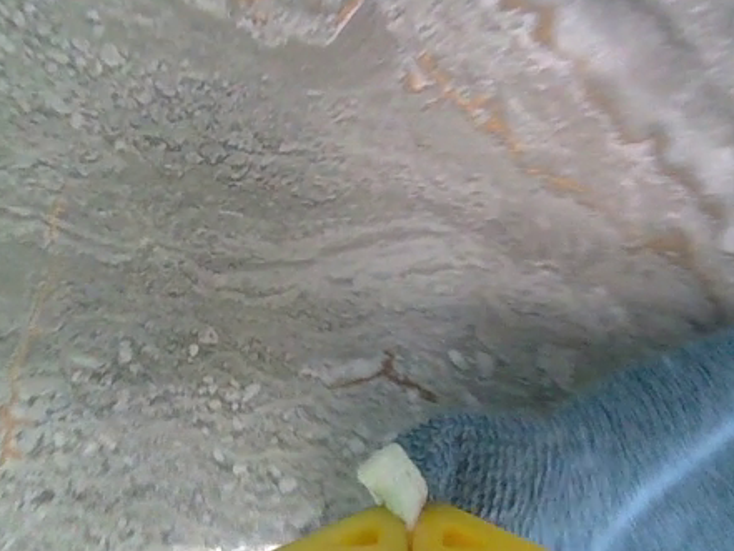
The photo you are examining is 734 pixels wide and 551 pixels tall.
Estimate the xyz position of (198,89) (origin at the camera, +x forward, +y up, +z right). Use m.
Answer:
(0.107, 0.030, -0.027)

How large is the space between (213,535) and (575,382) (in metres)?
0.077

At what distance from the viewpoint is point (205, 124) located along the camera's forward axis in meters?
0.108

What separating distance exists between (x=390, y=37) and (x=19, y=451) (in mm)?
94

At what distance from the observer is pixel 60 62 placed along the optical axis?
0.102 metres

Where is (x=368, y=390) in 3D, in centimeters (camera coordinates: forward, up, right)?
(12.2, -2.2, 0.0)

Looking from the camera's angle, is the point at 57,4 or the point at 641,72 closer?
the point at 57,4

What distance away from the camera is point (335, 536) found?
0.079 m

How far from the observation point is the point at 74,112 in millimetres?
104

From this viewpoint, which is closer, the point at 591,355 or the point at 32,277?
the point at 32,277

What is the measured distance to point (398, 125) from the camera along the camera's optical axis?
0.115 m

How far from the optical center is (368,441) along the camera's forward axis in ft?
0.406

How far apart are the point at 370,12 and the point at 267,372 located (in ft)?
0.211

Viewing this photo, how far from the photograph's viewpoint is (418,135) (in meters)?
0.116

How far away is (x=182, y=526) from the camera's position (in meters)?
0.119

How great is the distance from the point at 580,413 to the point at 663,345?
0.025 meters

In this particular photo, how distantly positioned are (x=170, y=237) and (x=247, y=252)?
0.013 m

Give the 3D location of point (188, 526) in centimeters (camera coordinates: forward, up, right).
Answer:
(11.9, -4.6, -3.3)

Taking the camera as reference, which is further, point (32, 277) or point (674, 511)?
point (674, 511)

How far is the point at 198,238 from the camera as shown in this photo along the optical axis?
0.111m

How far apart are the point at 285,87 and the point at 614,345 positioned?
82 mm
